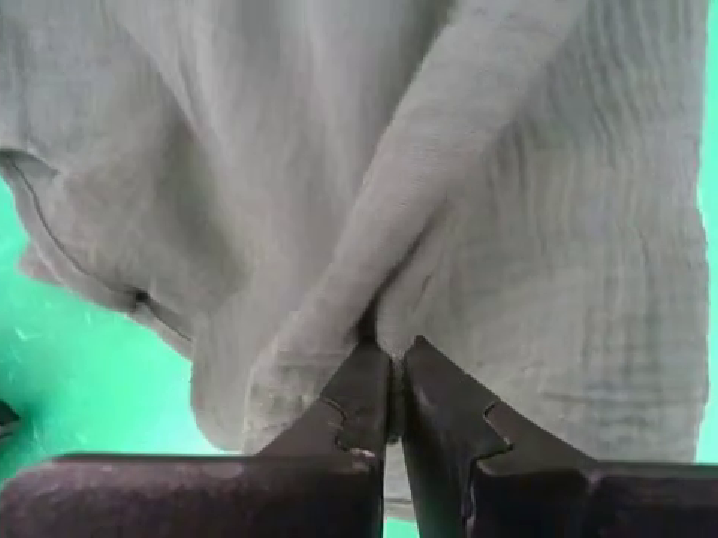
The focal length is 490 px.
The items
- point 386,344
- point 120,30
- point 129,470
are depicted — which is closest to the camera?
point 129,470

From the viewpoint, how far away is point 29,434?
213 millimetres

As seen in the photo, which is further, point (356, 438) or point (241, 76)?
point (241, 76)

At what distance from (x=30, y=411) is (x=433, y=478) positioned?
0.716 feet

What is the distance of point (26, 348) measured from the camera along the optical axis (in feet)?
0.703

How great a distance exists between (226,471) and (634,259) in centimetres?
13.8

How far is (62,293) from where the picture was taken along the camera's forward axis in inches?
8.35

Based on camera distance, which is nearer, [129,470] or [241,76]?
[129,470]

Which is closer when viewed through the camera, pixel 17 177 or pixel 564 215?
pixel 564 215

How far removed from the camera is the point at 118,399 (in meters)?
0.207

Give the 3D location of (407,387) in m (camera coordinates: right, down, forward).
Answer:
(0.008, 0.021, 0.086)

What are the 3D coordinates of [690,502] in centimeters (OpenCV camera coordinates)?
(2.4, 1.7, 3.5)

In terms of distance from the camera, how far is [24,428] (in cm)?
21.4

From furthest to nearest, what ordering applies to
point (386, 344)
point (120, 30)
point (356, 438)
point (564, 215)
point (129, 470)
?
point (120, 30) > point (564, 215) > point (386, 344) > point (356, 438) > point (129, 470)

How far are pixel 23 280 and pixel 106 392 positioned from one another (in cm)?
6.7

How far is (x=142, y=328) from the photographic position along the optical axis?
0.676 feet

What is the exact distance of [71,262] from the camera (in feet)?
0.609

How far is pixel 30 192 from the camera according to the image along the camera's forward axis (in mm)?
192

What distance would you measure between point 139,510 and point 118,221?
16.9 cm

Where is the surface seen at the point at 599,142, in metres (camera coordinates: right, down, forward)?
(0.069, -0.037, 0.143)

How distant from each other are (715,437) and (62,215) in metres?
0.256

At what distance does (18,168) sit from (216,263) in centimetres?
10.0

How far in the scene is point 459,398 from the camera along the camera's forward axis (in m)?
0.074
